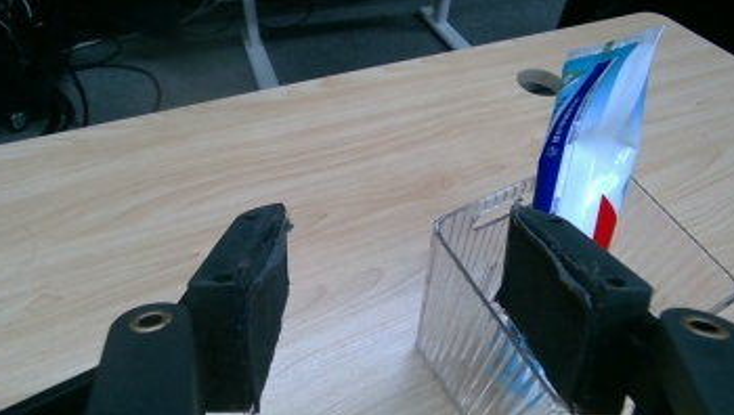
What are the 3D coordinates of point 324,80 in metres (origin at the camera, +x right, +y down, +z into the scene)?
(-0.044, -0.129, 0.465)

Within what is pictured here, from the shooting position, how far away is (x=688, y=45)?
0.55 m

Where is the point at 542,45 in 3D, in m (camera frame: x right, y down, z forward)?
(0.201, -0.187, 0.532)

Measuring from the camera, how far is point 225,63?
1576 mm

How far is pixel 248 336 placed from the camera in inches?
2.81

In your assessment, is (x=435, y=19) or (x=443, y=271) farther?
(x=435, y=19)

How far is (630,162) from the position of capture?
213 mm

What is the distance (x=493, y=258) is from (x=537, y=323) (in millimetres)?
170

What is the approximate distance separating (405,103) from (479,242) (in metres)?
0.24

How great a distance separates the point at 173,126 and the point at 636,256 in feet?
1.22

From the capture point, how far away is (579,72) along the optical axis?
0.22 metres

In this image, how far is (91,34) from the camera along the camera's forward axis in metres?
1.63

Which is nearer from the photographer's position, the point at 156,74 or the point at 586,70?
the point at 586,70

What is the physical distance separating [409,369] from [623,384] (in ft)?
0.71

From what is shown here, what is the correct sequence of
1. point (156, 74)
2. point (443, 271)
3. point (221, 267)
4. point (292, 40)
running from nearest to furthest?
1. point (221, 267)
2. point (443, 271)
3. point (156, 74)
4. point (292, 40)

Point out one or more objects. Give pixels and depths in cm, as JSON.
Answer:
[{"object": "tube", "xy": [596, 137], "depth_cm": 20.6}, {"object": "box", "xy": [475, 325], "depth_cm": 19.6}]

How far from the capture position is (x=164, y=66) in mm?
1552

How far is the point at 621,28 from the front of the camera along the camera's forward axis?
56.6cm
